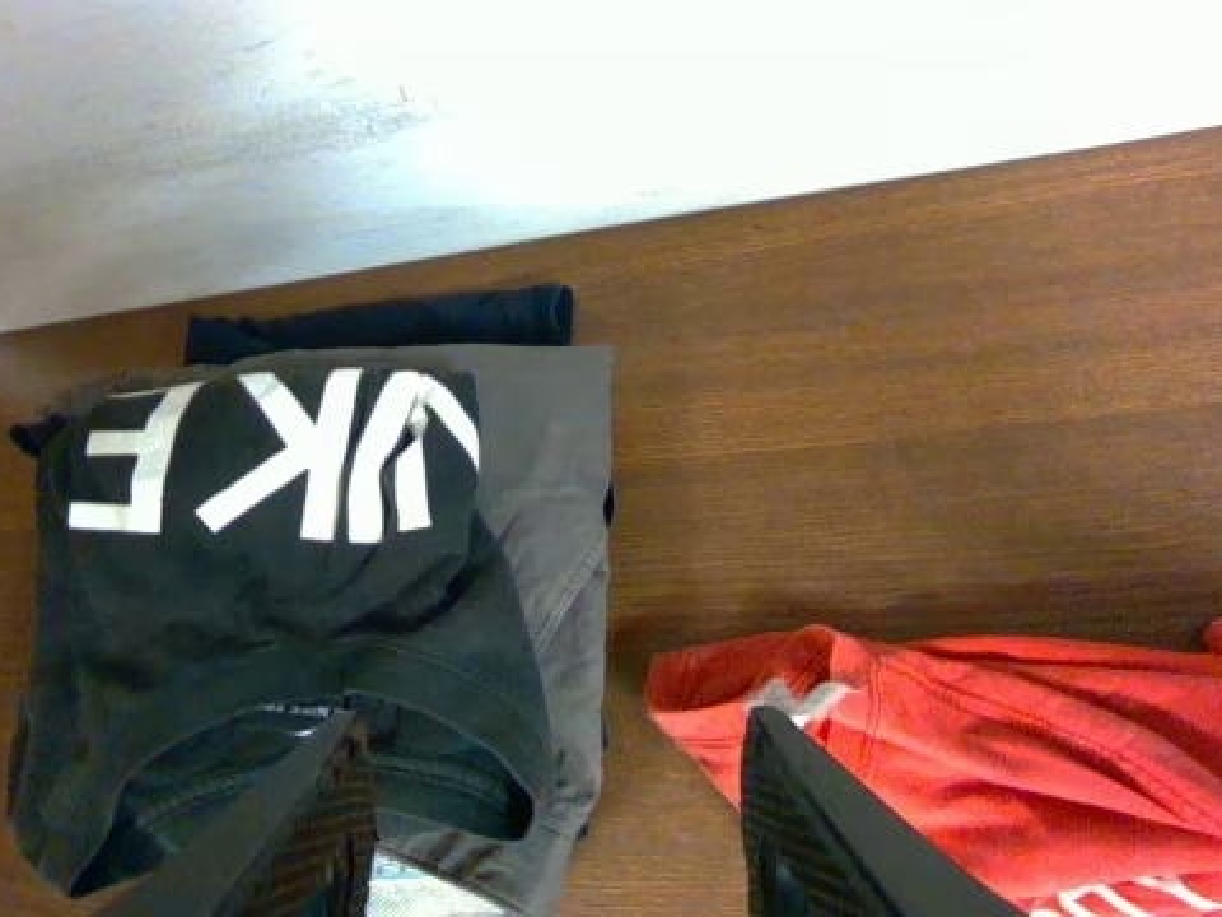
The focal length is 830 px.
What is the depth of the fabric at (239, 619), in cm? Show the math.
Physical size ≈ 21.8 cm
Edge pixels: (35, 645), (512, 586)
Apparent size = √((512 − 35)² + (645 − 586)²) = 481 px
Distance = focal length × physical size / apparent size = 830 × 21.8 / 481 = 37.6 cm
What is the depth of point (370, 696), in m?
0.347
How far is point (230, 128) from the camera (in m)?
0.399
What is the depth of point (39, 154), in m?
0.409
